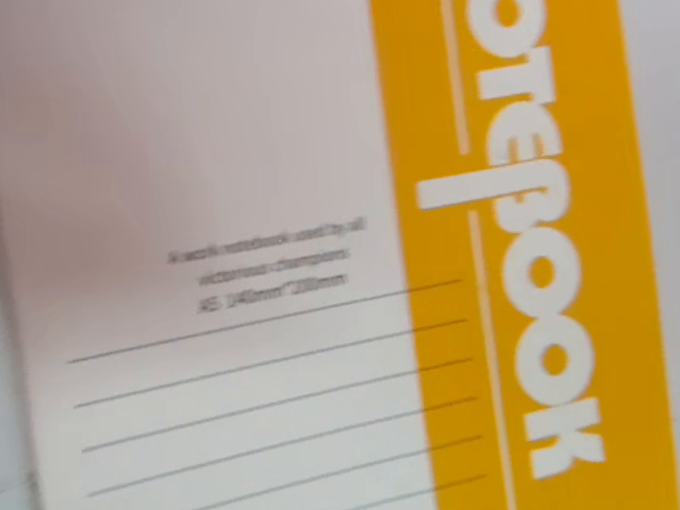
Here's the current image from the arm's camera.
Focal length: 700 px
From where this photo was taken, how far away is the closed notebook at (286,203)?
6 in.
Let me know the depth of the spot at pixel (421,503).
7 in.
Find out if the spot at pixel (494,17) is farther than 10 in from the camera
No.
What is the distance between the spot at pixel (479,232) and the spot at pixel (421,503), measured point to point?
2 in.
